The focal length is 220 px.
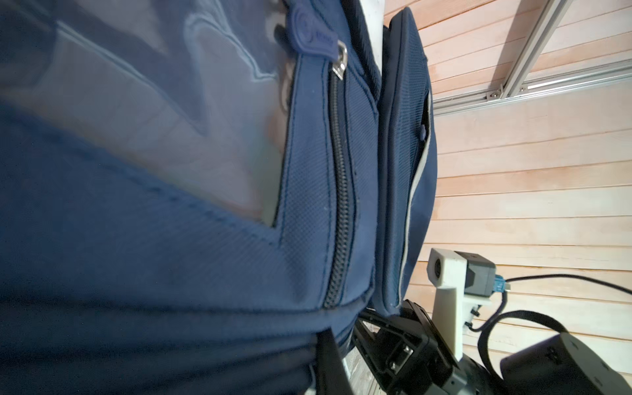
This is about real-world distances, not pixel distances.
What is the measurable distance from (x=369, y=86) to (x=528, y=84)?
30.57 inches

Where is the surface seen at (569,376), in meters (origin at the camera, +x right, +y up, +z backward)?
(0.198, -0.123, -0.168)

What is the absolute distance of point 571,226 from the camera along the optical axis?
556 millimetres

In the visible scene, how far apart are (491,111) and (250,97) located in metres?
0.85

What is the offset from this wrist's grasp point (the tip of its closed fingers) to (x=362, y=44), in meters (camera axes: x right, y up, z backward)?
(0.028, 0.127, -0.020)

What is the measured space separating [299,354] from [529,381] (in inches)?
9.50

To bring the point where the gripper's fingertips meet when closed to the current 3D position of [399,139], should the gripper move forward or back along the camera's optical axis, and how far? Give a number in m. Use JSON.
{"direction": "forward", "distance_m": 0.032}

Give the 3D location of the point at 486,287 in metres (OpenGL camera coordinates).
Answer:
(0.158, -0.070, -0.197)

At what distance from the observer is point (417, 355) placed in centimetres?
20.2

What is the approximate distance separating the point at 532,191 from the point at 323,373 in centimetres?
80.8

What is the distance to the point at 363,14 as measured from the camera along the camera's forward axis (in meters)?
0.11

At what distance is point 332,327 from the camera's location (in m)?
0.08

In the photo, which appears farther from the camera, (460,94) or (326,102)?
(460,94)

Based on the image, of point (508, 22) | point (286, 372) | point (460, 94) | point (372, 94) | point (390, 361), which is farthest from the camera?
point (460, 94)

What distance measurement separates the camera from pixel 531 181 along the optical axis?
23.73 inches

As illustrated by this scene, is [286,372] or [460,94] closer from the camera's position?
[286,372]

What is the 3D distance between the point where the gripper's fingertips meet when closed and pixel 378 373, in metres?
0.17

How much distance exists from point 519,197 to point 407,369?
654mm

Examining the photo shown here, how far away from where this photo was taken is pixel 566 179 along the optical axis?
57.4 cm

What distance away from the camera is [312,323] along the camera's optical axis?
0.238ft

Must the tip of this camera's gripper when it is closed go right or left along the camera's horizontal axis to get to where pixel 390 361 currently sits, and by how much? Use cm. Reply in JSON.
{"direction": "right", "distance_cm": 7.9}

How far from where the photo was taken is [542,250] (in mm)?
573

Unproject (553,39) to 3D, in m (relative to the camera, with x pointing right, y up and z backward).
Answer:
(0.543, 0.341, -0.493)

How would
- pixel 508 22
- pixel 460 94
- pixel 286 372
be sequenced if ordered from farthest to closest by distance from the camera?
pixel 460 94 → pixel 508 22 → pixel 286 372

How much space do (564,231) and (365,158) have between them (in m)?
0.78

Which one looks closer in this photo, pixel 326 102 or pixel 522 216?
pixel 326 102

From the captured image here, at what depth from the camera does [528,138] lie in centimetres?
61.6
